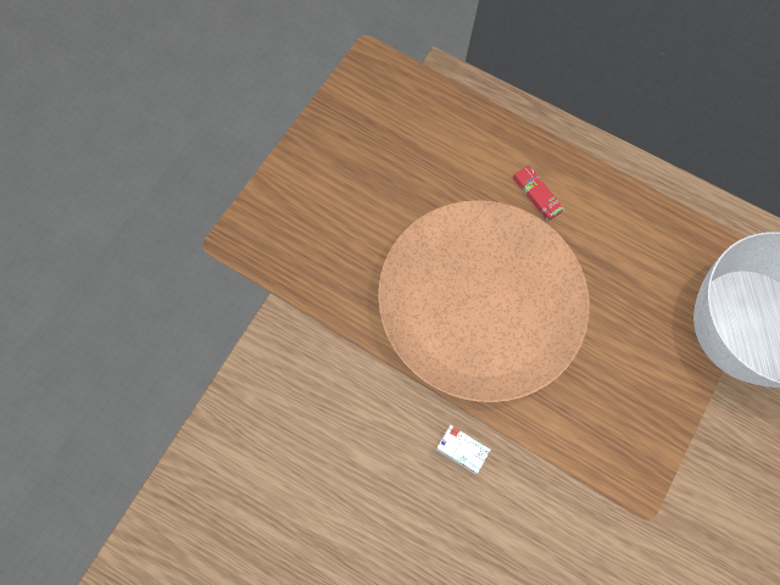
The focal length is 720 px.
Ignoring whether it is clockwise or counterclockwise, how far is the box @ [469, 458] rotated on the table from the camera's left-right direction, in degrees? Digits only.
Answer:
32
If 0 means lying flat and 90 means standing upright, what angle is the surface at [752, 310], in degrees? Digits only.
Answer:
0
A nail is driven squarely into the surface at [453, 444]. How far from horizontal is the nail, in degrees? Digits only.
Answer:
90
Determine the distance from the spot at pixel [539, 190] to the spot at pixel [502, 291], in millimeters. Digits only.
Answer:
145
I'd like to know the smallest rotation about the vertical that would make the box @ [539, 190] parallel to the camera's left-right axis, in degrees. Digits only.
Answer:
56
